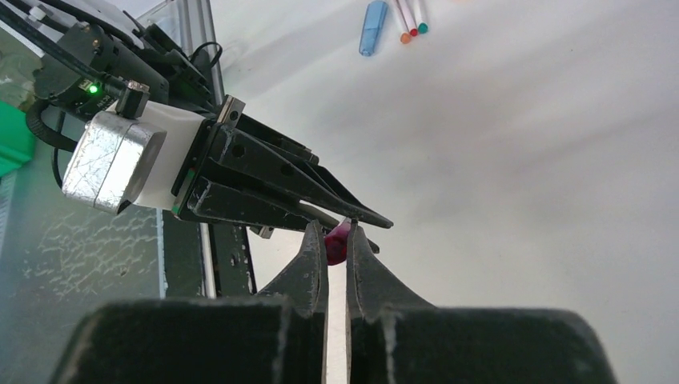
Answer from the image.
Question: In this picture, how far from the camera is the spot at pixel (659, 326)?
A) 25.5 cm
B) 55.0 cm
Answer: A

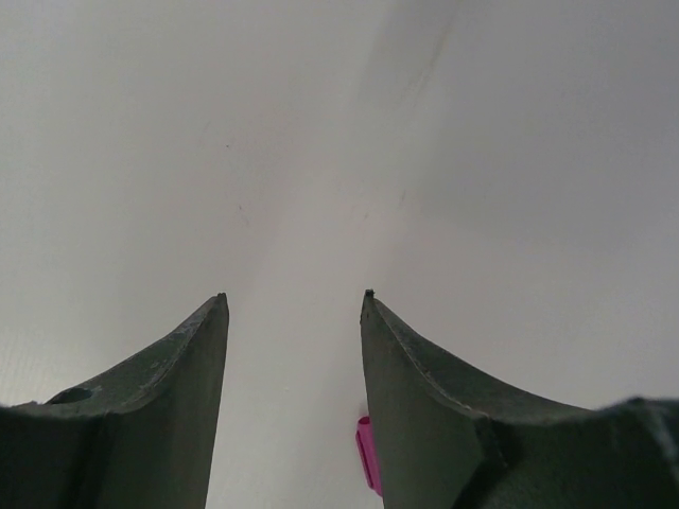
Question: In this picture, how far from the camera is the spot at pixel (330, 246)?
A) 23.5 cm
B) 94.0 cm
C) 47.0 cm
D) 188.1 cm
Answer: A

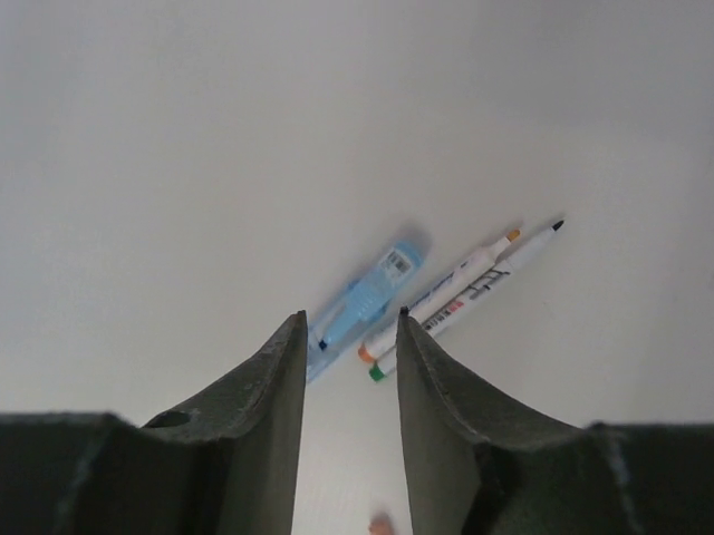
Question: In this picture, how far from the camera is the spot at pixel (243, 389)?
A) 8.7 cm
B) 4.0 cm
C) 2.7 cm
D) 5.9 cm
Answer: A

